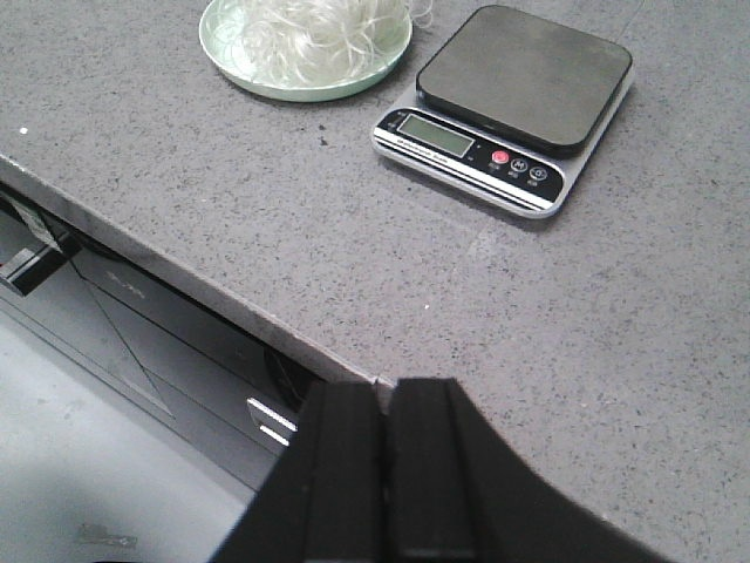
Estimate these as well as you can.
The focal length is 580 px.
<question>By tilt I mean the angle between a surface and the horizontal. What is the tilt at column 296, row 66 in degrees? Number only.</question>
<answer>52</answer>
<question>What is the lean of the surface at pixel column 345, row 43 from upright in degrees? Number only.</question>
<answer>32</answer>
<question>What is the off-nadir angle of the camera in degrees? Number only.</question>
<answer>34</answer>
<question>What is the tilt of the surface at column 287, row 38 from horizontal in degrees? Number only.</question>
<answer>38</answer>
